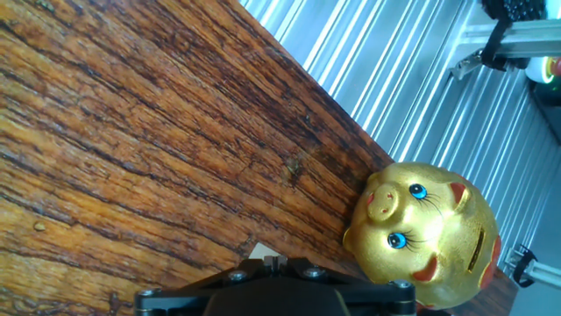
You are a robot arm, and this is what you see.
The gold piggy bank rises 122 mm from the tabletop.
